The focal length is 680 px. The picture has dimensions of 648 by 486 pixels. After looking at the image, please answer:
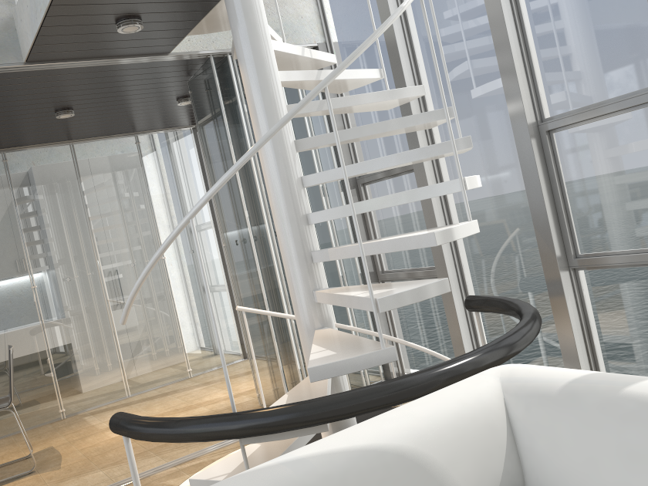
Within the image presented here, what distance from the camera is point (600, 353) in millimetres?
3810

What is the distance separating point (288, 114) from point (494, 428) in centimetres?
136

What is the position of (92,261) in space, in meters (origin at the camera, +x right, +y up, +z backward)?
(-2.37, -0.19, -6.98)

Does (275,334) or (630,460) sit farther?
(275,334)

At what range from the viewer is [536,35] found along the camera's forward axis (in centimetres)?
372

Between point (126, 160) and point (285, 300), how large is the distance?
3.14 m

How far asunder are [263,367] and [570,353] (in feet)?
7.68

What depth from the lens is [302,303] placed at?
11.8 ft

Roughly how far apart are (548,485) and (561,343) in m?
1.91

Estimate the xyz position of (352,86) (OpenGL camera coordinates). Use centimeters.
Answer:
(18, 100, -432)

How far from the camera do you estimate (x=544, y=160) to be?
12.5 feet

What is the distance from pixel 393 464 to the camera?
1.96 meters

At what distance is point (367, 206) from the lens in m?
3.39

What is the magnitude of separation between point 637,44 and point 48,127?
4864 millimetres

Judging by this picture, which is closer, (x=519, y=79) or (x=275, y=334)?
(x=519, y=79)

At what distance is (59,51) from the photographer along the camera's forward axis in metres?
4.09

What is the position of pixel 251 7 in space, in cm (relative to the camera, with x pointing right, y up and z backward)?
(-38, 122, -353)

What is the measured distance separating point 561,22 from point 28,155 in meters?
5.23

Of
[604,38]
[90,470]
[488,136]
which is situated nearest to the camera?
[604,38]

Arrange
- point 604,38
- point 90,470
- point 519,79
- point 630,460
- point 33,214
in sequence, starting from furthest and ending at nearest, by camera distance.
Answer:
point 33,214, point 90,470, point 519,79, point 604,38, point 630,460

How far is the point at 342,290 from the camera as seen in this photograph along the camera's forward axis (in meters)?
3.29

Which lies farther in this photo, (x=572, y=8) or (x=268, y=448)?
(x=572, y=8)

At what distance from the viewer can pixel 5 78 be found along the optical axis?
438cm
